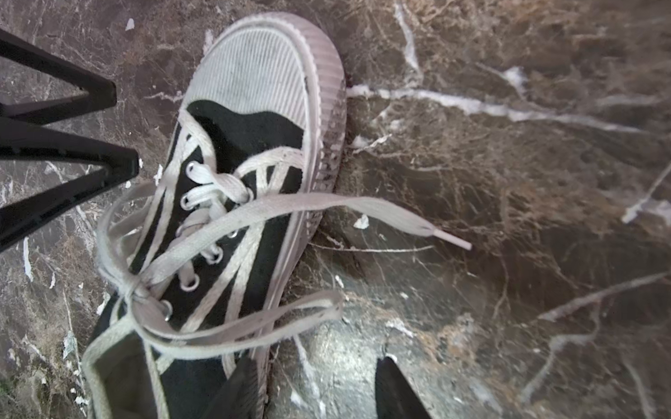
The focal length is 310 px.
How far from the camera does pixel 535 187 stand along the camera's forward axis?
134 millimetres

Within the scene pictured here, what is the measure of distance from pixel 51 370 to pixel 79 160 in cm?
27.1

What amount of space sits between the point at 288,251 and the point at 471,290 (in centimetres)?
8.5

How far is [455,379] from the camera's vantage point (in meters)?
0.147

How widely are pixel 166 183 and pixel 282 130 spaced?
7.1cm

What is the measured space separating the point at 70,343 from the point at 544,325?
1.175 ft

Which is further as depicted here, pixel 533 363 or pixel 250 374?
pixel 533 363

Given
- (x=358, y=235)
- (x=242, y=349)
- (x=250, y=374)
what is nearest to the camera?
(x=250, y=374)

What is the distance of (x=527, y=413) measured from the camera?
13.7 centimetres

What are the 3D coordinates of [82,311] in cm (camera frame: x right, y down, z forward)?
(-22.2, 8.4, 25.4)

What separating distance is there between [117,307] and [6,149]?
0.072 meters

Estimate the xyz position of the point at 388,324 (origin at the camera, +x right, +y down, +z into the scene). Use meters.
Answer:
(0.026, 0.054, 0.158)

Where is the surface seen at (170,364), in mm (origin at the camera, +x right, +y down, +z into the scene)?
(-71, 62, 127)

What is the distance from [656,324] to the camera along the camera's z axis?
12.2 centimetres

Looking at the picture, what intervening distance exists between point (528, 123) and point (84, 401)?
14.88 inches

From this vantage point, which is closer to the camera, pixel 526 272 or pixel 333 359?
pixel 526 272

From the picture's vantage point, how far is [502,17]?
13.6 centimetres

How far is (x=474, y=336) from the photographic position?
14.4 centimetres

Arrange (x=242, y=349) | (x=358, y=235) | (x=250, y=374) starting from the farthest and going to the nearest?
(x=358, y=235) > (x=242, y=349) > (x=250, y=374)

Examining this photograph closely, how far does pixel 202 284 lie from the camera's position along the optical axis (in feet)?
0.439

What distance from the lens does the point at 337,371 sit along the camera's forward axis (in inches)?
6.64

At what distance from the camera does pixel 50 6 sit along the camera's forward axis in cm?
26.2

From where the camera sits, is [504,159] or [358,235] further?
[358,235]
